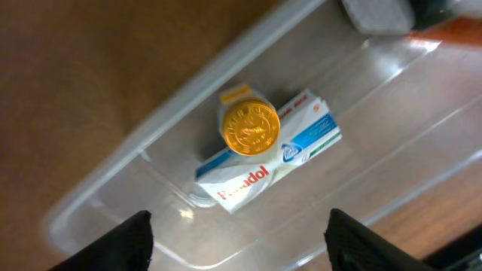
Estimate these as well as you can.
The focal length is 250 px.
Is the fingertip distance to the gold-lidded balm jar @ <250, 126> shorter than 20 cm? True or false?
true
